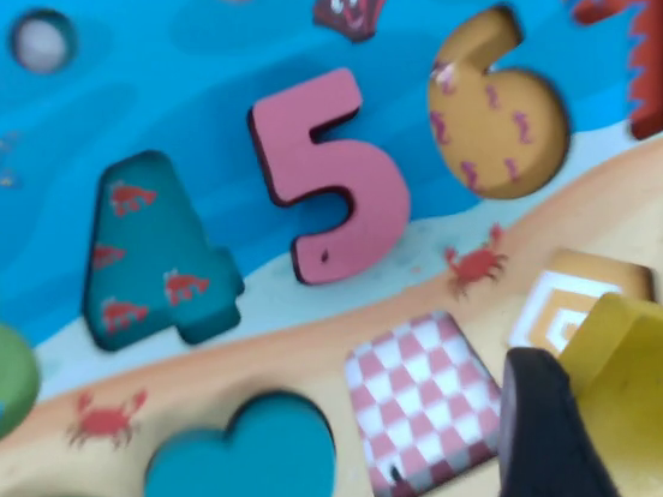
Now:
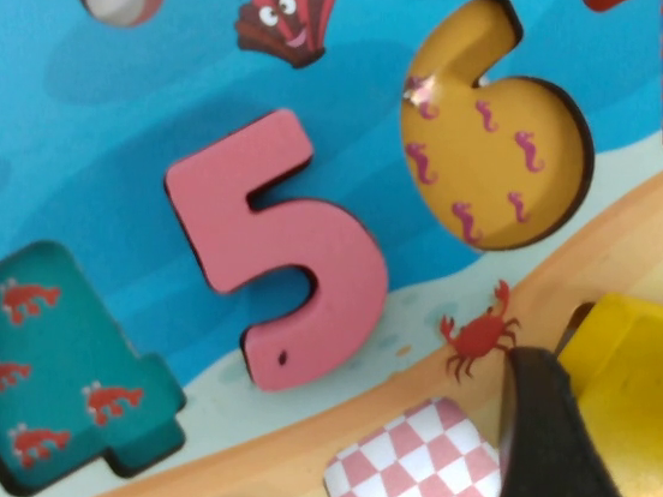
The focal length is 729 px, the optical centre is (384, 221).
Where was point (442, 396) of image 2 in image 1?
[442, 310]
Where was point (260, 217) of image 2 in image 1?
[319, 148]
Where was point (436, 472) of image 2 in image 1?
[432, 377]
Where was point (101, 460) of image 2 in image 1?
[173, 329]
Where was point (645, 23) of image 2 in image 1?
[618, 39]
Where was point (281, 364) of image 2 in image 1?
[323, 261]
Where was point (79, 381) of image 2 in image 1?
[162, 267]
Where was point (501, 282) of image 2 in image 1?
[495, 224]
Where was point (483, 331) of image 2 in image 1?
[478, 262]
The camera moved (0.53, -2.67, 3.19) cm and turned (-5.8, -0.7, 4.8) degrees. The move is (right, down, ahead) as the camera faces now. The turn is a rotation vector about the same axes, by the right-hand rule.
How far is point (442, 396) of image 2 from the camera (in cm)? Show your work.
Match in image 1: (442, 310)
Lens distortion: small
With the camera's turn undone = (442, 310) rotated by (5.8, 0.7, -4.8) degrees = (455, 230)
Parallax in y = 230 − 396 = -166 px
Pixels from centre = 230 − 221 = 9 px
Depth = (focal length × move down − pixels from centre × move ahead) ÷ parallax = (729 × (-2.67) − 9 × 3.19) ÷ (-166) = (-1946.43 − 28.71) ÷ (-166) = -1975.14 ÷ (-166) = 11.9 cm
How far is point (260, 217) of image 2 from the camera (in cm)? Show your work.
Match in image 1: (319, 148)
Lens distortion: small
With the camera's turn undone = (319, 148) rotated by (5.8, 0.7, -4.8) degrees = (318, 78)
Parallax in y = 78 − 217 = -139 px
Pixels from centre = 78 − 221 = -143 px
Depth = (focal length × move down − pixels from centre × move ahead) ÷ parallax = (729 × (-2.67) − (-143) × 3.19) ÷ (-139) = (-1946.43 − (-456.17)) ÷ (-139) = -1490.26 ÷ (-139) = 10.7 cm
